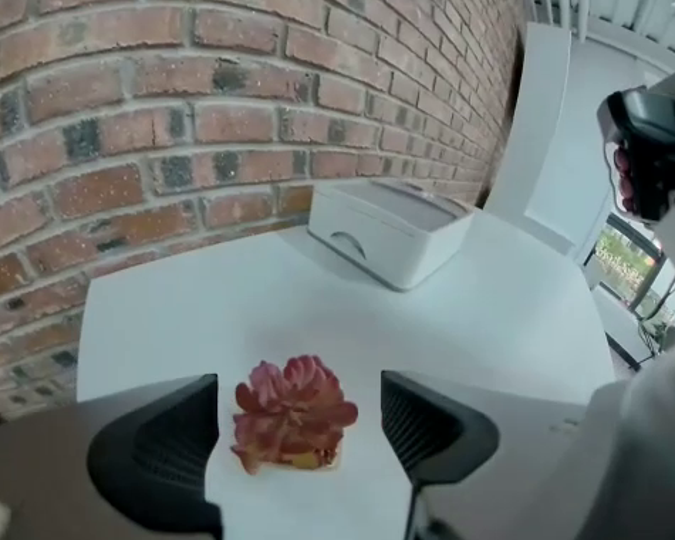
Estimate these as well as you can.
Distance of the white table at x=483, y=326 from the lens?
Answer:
The camera is 9.7 in from the white table at x=483, y=326.
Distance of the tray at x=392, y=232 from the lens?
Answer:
The camera is 9.8 in from the tray at x=392, y=232.
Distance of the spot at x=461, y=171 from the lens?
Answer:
The camera is 33.5 in from the spot at x=461, y=171.
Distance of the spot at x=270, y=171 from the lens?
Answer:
The camera is 11.7 in from the spot at x=270, y=171.
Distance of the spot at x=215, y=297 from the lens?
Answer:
The camera is 8.3 in from the spot at x=215, y=297.
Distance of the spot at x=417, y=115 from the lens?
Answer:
The camera is 18.2 in from the spot at x=417, y=115.
